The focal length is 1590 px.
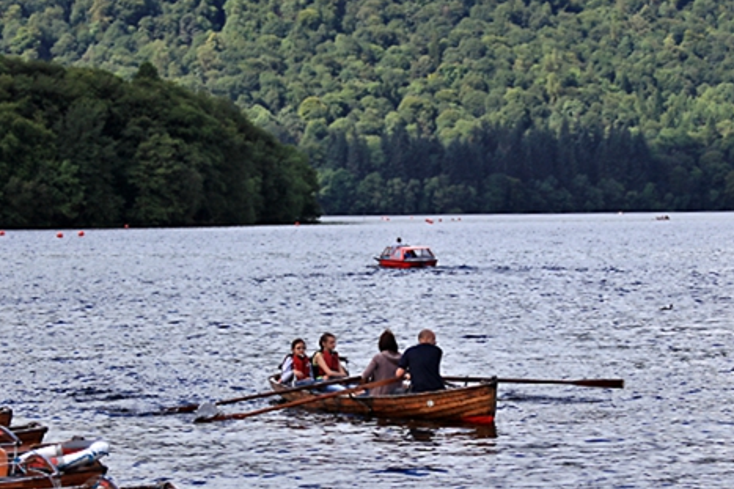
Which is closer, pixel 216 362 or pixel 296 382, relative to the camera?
pixel 296 382

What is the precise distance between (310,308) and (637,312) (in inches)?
606

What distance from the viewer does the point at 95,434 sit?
113 feet

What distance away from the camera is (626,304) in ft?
261

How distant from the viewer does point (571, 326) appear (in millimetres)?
66259

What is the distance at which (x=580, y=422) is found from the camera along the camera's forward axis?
117 feet

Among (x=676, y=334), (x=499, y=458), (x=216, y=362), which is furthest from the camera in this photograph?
(x=676, y=334)

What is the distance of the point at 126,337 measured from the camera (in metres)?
60.7

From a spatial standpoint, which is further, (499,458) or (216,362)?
(216,362)

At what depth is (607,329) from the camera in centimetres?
6395

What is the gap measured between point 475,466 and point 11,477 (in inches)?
396

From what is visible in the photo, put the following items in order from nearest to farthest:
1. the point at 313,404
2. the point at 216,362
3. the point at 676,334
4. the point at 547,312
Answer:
the point at 313,404 < the point at 216,362 < the point at 676,334 < the point at 547,312

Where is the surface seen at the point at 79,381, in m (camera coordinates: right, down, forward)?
(-8.24, 3.92, 45.59)

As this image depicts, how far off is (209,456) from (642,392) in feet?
48.4

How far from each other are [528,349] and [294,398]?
2063cm

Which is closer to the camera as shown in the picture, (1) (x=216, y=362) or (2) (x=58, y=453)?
(2) (x=58, y=453)

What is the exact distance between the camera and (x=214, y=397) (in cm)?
4179

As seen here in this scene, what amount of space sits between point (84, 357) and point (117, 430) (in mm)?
17812

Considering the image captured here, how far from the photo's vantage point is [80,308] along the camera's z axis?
75.1m

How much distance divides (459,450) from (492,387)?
2610 mm

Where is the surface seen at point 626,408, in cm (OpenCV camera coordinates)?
(623, 393, 3831)

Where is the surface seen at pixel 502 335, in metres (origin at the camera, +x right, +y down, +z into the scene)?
(5.24, 3.54, 61.87)

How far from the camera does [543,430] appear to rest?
34.3 meters
